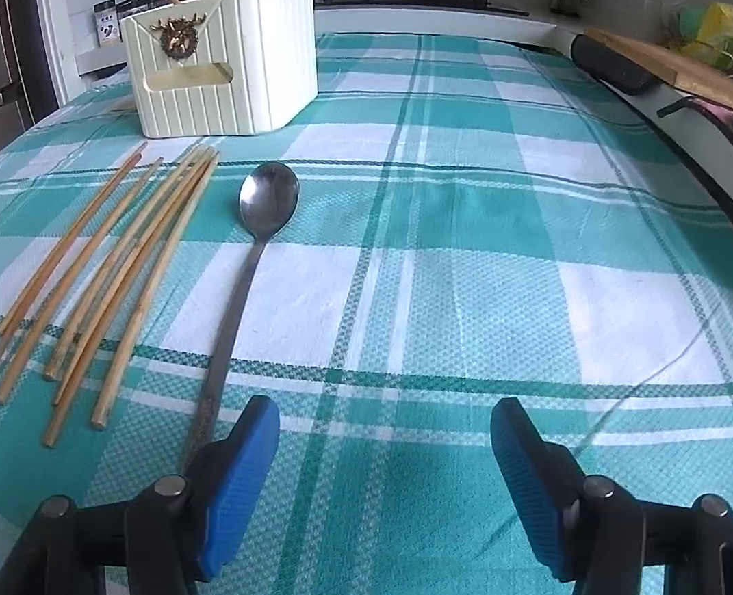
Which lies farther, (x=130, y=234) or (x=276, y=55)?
(x=276, y=55)

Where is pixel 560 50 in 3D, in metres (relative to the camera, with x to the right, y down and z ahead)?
(0.340, -0.436, 0.592)

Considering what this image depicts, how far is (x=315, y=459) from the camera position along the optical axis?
5.20 inches

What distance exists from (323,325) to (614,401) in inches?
4.84

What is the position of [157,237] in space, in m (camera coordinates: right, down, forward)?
(-0.123, -0.034, 0.224)

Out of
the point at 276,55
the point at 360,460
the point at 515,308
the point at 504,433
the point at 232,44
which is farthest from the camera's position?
the point at 276,55

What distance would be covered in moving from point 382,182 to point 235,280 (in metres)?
0.117

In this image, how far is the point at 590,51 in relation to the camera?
1.517 ft

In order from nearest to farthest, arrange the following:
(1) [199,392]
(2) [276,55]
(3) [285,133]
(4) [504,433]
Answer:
1. (4) [504,433]
2. (1) [199,392]
3. (2) [276,55]
4. (3) [285,133]

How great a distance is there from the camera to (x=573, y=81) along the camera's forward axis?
1.552 ft

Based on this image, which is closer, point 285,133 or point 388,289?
point 388,289

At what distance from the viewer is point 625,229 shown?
22.1 centimetres

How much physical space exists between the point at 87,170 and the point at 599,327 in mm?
410

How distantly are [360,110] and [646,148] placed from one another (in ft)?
0.908

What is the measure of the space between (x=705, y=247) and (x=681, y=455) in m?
0.164

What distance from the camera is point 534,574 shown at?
0.098 metres

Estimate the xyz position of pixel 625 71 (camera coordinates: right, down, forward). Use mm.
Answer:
(302, -265, 371)

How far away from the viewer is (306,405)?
148 millimetres

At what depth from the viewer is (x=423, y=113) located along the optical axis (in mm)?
351

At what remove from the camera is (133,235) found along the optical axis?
22.7cm

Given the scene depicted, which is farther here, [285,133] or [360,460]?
[285,133]

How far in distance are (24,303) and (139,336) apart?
10.0 cm

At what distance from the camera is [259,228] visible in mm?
222
